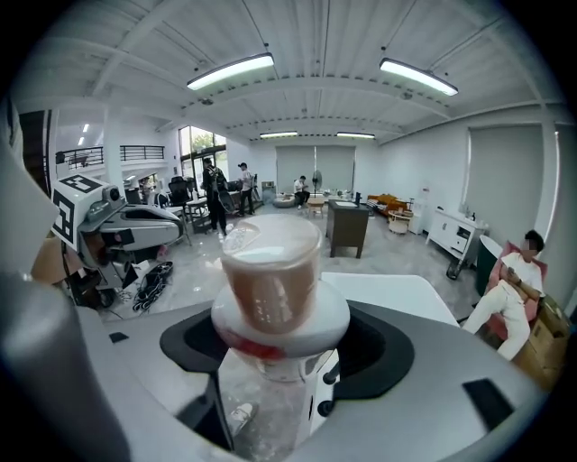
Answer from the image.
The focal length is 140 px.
Question: What depth does the camera see the spot at 245,198 at? Use a full sentence.
Answer: The camera sees the spot at 245,198 at a depth of 4.17 m.

Question: How far into the scene is the spot at 353,124, counting from the camera? Use a full sentence.
Answer: The camera's distance to the spot at 353,124 comes out to 3.04 m.

Question: How much distance separates the camera from the spot at 275,200? Use a full sentence.
Answer: Looking through the camera, the spot at 275,200 is about 5.06 m away.

Question: How far is the spot at 211,237 from me, looking through this camera? Use a full sentence.
Answer: The spot at 211,237 has a depth from the camera of 2.67 m.

Question: Tell me the distance from the camera to the spot at 200,227. Use a full sentence.
Answer: Looking through the camera, the spot at 200,227 is about 2.91 m away.

Question: Find the depth of the spot at 396,225. Use a full sentence.
Answer: The image puts the spot at 396,225 at a depth of 2.71 m.

Question: What's the distance to the spot at 297,107 from the camera position? Use a full sentence.
Answer: Measured from the camera, the spot at 297,107 is 2.56 m away.

Question: So how far is the spot at 396,225 from the spot at 275,200? Use a full sentence.
Answer: The direct distance between the spot at 396,225 and the spot at 275,200 works out to 3.96 m.

